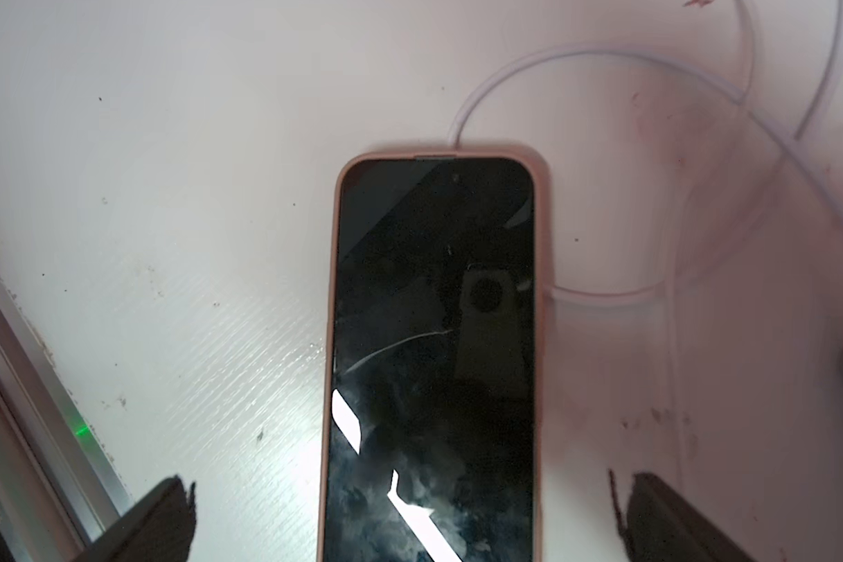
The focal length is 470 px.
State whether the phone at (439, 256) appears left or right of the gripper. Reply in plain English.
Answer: Hmm, right.
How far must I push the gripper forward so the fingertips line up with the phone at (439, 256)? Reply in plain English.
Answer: About 8.2 centimetres, forward only.
